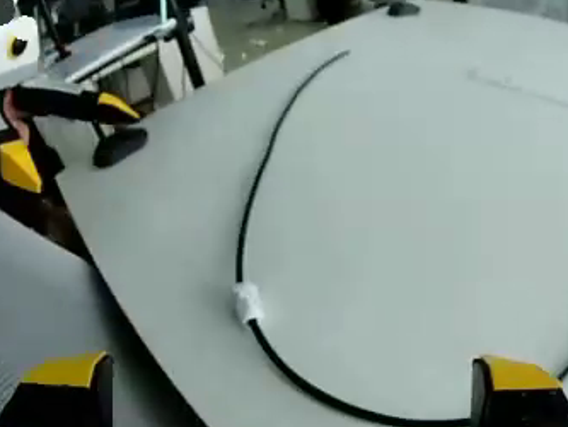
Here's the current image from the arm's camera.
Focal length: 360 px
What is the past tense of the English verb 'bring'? The past tense of 'bring' is 'brought'.
does the spot at (248, 306) sit further than 40 centimetres away from the lens no
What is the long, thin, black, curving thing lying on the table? A cable or cord
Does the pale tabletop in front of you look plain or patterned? Plain
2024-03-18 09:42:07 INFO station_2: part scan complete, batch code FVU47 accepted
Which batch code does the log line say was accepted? The accepted batch code was FVU47.
I'd like the distance from the camera to pixel (156, 176). Pixel (156, 176) sits 45.9 centimetres from the camera.
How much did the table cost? Can't tell from the photo
